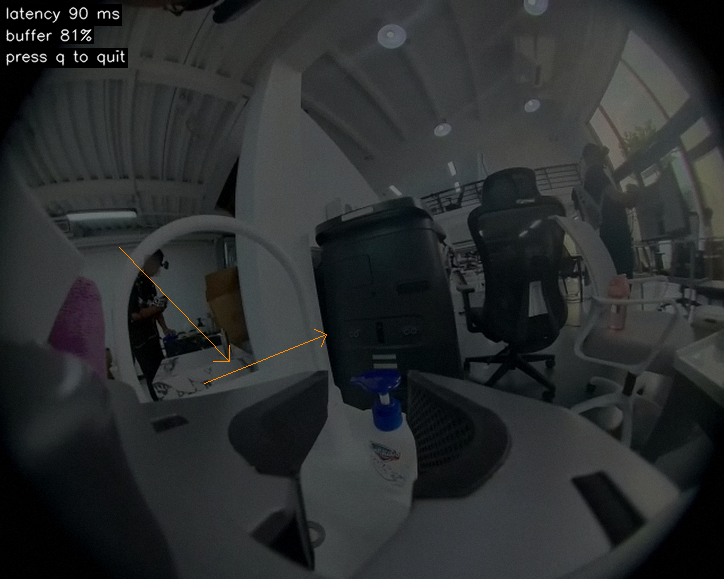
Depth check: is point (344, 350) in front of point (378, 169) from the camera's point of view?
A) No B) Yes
B

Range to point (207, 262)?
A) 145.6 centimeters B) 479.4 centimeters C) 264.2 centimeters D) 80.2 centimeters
C

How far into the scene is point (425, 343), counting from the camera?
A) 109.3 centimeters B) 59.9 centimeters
B

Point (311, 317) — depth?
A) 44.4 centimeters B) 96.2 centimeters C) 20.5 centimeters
C

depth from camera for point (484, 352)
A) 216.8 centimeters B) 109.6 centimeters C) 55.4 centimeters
B

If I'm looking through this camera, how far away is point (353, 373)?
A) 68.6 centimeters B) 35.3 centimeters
A

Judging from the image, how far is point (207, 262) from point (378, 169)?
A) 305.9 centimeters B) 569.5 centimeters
B

